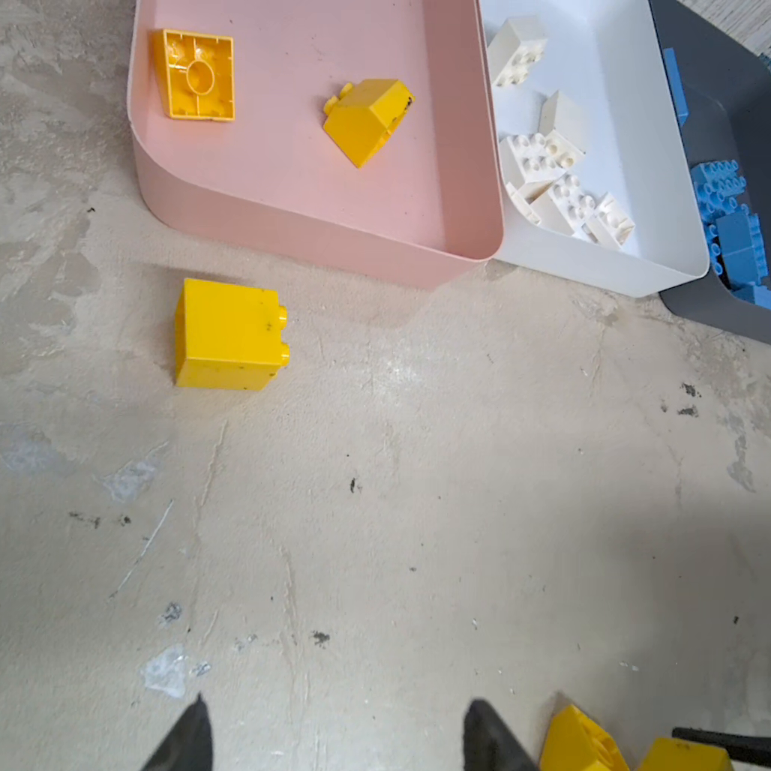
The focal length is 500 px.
Should I advise someone starting from the yellow lego at column 367, row 107 to search to the right in the image for the cream white lego at column 517, row 45? Answer: yes
If objects are stored in an array ordered by image column, with index 0 at the left, which gets index 0: the cream white lego at column 517, row 45 or the yellow lego at column 367, row 107? Answer: the yellow lego
Pulling the yellow brick at column 583, row 763 toward the side edge of the photo it's closest to: left or right? Answer: right
